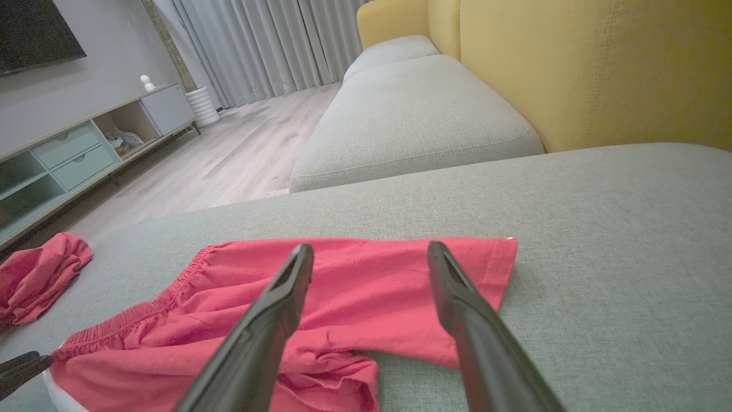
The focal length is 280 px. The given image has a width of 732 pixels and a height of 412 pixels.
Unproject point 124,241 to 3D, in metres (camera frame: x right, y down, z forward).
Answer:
(-0.430, 0.021, 0.492)

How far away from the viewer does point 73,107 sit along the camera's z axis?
6.664 feet

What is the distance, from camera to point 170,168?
2.147m

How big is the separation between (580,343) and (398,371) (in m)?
0.126

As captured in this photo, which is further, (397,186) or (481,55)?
(481,55)

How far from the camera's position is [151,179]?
2.042 m

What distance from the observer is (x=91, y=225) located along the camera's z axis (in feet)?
5.338

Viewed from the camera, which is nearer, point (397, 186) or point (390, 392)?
point (390, 392)

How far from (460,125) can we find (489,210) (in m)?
0.353

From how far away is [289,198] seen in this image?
48.1 centimetres

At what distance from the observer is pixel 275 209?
1.462 ft

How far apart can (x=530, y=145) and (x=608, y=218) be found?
1.123ft

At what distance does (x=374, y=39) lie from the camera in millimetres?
2568

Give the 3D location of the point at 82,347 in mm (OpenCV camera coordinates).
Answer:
(-253, 104, 239)

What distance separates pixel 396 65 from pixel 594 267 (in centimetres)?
130.5

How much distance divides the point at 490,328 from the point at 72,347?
34.6 cm

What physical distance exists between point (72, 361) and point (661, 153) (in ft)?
2.249

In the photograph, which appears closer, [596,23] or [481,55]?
[596,23]

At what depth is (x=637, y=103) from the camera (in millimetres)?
423

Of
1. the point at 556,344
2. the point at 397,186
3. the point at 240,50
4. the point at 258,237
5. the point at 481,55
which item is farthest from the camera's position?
the point at 240,50

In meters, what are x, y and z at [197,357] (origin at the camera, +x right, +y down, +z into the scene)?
(-0.130, 0.099, 0.215)

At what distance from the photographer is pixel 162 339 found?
0.792 feet

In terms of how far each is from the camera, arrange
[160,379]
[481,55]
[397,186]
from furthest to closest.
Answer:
[481,55] → [397,186] → [160,379]
